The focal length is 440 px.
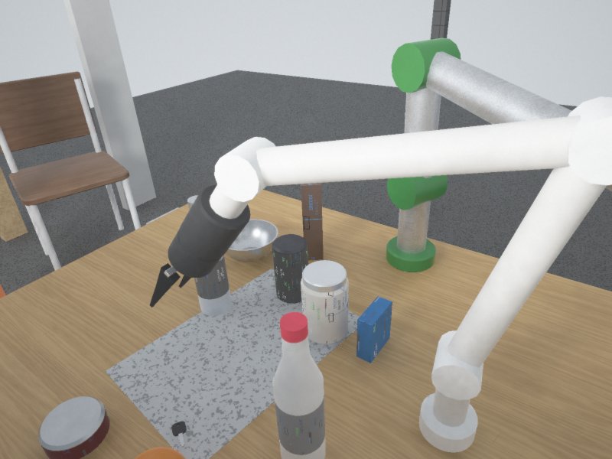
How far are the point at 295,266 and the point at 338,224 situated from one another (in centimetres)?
33.2

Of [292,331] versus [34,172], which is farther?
[34,172]

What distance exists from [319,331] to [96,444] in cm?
35.7

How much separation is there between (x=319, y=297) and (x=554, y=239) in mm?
371

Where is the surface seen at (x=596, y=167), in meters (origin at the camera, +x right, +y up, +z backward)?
(0.232, 0.049, -0.348)

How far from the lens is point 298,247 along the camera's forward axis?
79.2 centimetres

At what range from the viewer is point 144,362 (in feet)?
2.394

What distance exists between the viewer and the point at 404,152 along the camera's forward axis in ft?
1.345

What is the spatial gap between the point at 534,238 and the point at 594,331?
47.6 cm

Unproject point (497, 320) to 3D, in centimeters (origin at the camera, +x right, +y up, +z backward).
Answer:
(20.3, -9.6, -46.2)

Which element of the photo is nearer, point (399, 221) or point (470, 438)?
point (470, 438)

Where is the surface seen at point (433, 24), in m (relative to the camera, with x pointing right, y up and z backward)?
(0.585, 0.944, -2.004)

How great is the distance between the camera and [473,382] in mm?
505

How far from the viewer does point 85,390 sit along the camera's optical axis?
68.7 cm

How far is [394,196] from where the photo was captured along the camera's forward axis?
87.1 cm

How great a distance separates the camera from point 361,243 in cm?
102.3

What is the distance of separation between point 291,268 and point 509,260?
432 millimetres

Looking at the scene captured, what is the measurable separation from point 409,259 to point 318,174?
50.6 centimetres

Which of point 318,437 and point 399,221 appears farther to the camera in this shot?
point 399,221

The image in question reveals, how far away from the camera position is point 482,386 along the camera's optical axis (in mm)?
662

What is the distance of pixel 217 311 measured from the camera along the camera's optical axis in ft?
2.692

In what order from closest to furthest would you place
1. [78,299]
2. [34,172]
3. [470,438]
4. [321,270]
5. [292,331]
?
[292,331]
[470,438]
[321,270]
[78,299]
[34,172]

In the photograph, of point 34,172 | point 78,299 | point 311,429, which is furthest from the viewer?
point 34,172
